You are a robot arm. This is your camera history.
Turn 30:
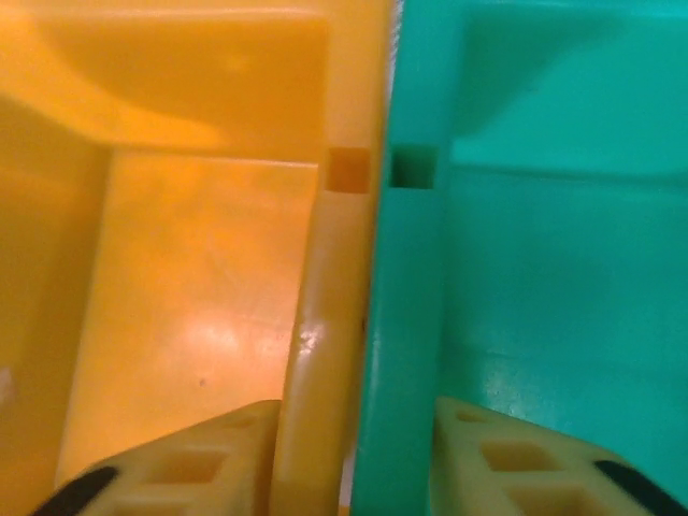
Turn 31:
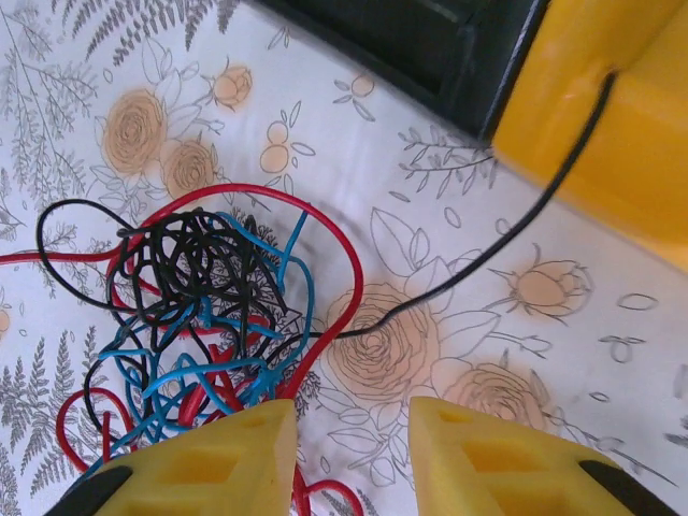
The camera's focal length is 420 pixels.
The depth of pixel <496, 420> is 77 mm.
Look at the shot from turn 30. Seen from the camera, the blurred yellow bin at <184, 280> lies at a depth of 145 mm.
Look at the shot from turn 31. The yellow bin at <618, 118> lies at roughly 76 mm from the camera.
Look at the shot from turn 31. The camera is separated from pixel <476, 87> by 91 mm.
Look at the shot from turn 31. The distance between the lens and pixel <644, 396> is 109 mm.
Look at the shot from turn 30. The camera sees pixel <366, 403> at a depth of 64 mm.
